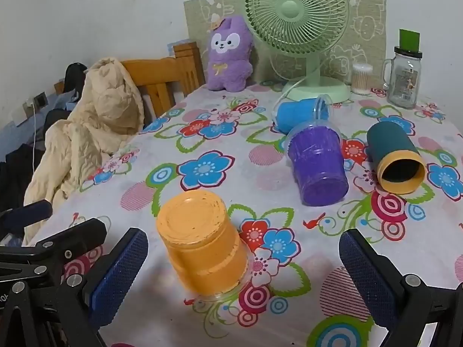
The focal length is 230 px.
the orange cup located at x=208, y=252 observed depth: 149 mm
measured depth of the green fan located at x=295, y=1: 337 mm
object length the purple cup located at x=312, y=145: 100 mm
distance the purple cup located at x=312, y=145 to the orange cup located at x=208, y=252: 162 mm
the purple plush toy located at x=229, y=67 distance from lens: 577 mm
